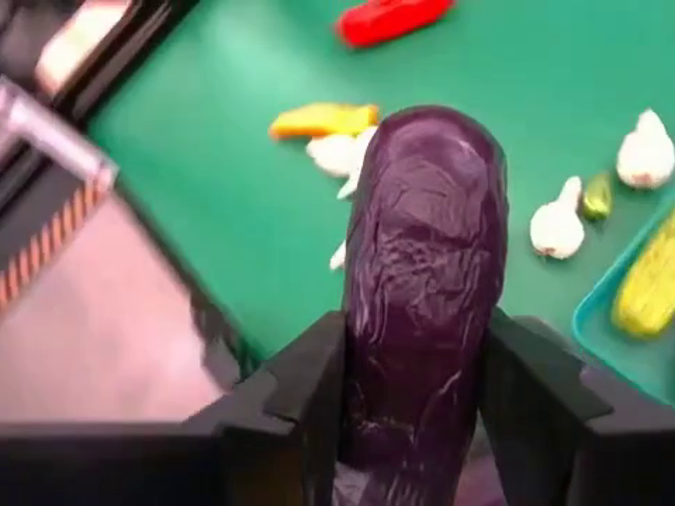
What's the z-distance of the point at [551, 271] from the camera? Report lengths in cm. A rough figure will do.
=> 36 centimeters
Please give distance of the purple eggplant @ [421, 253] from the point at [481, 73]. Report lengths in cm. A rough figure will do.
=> 40 centimeters
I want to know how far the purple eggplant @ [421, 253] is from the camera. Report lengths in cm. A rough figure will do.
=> 9 centimeters
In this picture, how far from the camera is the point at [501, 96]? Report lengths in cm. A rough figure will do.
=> 42 centimeters
